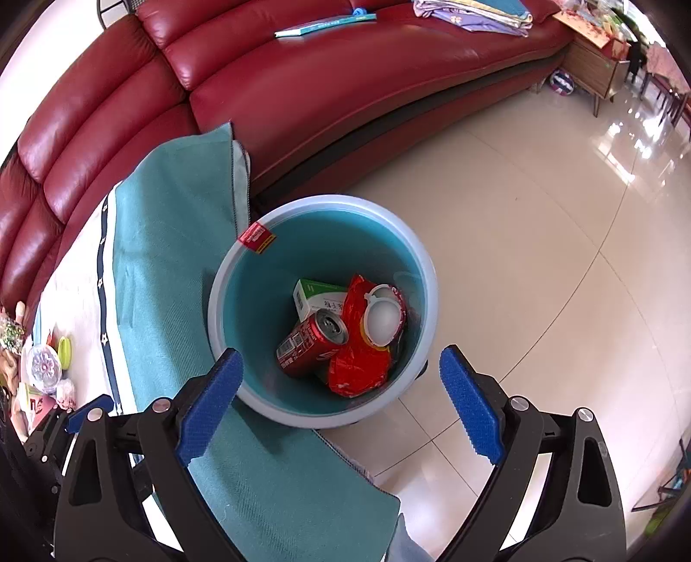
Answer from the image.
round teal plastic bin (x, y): 415,242
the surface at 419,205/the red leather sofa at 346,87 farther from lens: the surface at 419,205
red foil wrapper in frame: true
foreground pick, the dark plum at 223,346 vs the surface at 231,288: no dark plum in this image
